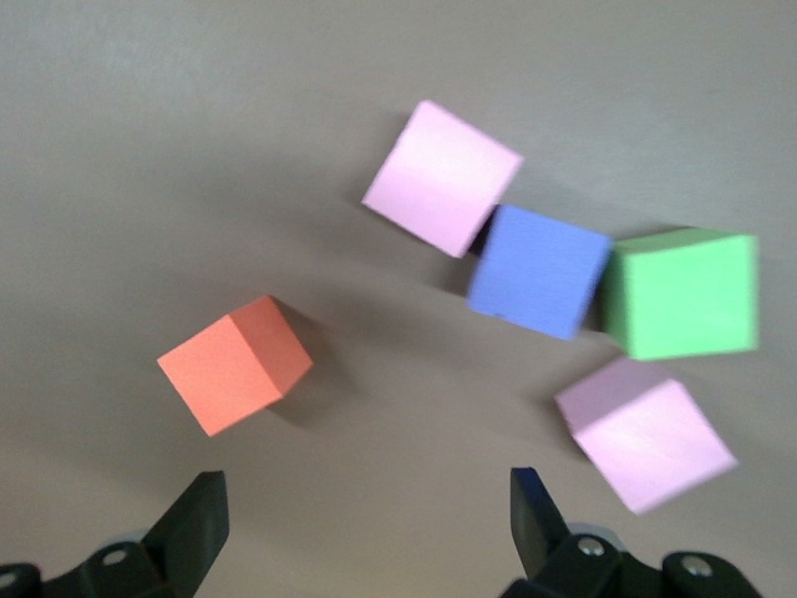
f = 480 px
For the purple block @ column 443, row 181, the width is two inches.
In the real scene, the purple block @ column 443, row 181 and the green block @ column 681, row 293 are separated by five inches, point to point.
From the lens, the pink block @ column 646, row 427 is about ten inches away.
